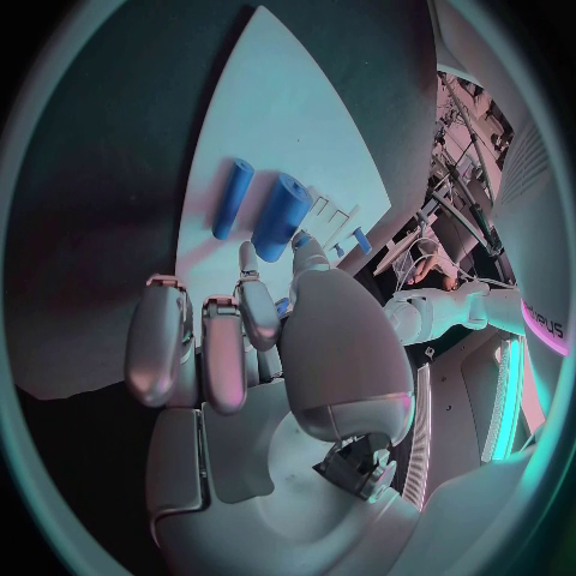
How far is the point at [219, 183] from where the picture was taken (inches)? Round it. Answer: 4 inches.
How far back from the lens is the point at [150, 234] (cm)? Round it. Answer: 9 centimeters.
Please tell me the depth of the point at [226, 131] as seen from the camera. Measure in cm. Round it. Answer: 7 centimeters.
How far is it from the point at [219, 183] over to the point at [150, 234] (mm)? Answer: 61 millimeters.
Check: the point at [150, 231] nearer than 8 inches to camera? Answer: Yep.
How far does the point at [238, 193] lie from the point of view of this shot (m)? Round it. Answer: 0.10 meters.
